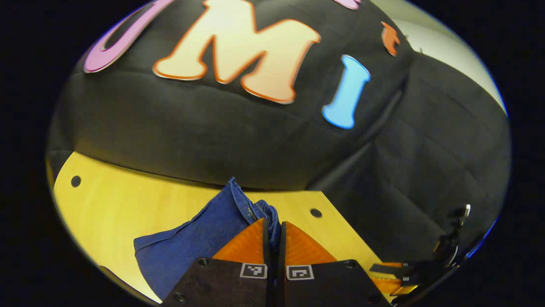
Looking at this photo, what's the depth of the surface at [259, 80]?
A) 871 millimeters B) 518 millimeters C) 308 millimeters D) 183 millimeters
C
Depth check: which is nearer the camera, the surface at [246, 42] or the surface at [363, 52]?
A) the surface at [363, 52] B) the surface at [246, 42]
B
Of the two, the surface at [304, 147] and the surface at [306, 65], which is closest to the camera?
A) the surface at [306, 65] B) the surface at [304, 147]
A
At what distance from the camera does the surface at [333, 129] appear?
A) 1654 millimeters B) 683 millimeters C) 439 millimeters D) 1063 millimeters
C
What's the 3D distance the surface at [333, 129] to the surface at [304, 147]?
A) 212 millimeters B) 399 millimeters C) 112 millimeters D) 60 millimeters
C
Compute the depth of the surface at [214, 153] in camera coordinates.
A) 251 millimeters B) 366 millimeters
B
What's the spatial distance between the surface at [363, 52] and the surface at [306, 65]?
A) 124 millimeters B) 232 millimeters C) 66 millimeters
B
